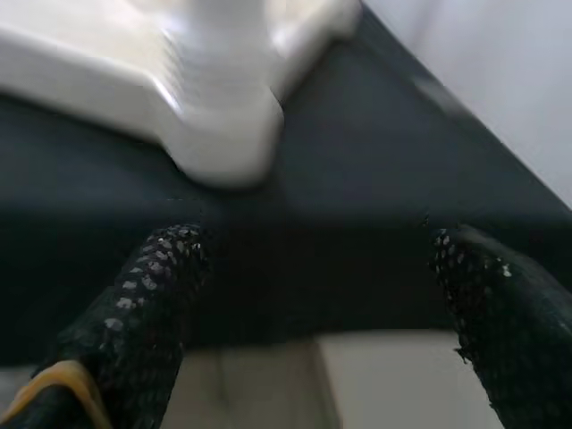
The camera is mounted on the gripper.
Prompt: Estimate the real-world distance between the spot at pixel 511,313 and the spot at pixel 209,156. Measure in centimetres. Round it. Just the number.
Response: 15

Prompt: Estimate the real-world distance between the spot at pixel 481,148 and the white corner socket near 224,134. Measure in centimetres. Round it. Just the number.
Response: 19

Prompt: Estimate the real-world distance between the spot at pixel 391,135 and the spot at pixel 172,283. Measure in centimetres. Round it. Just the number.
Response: 21

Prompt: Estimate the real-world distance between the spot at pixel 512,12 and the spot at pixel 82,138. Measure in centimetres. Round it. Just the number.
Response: 37

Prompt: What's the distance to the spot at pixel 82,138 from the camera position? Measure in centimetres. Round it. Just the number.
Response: 19

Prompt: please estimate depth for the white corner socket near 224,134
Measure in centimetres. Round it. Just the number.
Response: 17

